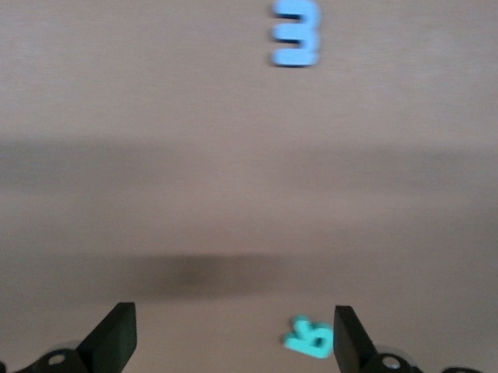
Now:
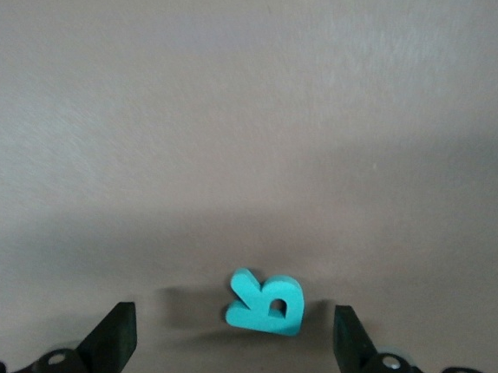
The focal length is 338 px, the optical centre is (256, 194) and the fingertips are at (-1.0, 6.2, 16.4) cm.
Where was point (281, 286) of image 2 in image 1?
[324, 331]
